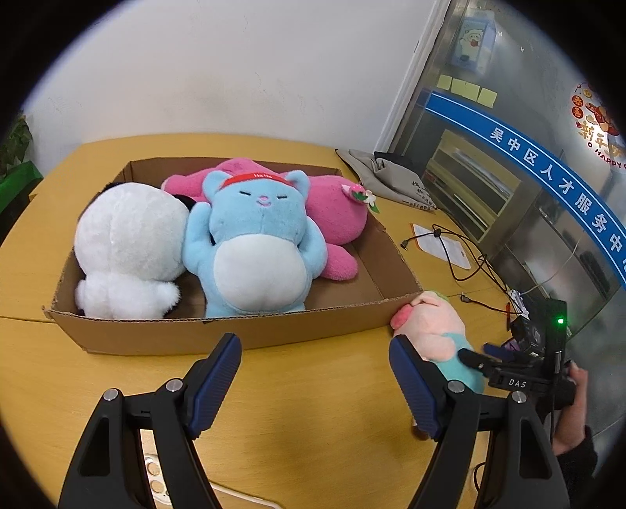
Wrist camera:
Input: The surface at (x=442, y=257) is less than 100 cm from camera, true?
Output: yes
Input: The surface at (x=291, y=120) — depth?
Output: 81.6 cm
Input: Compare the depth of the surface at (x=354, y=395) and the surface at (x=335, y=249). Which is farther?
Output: the surface at (x=335, y=249)
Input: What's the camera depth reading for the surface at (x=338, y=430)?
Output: 22.7 cm
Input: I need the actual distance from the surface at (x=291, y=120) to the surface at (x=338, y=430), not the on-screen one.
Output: 97.4 cm
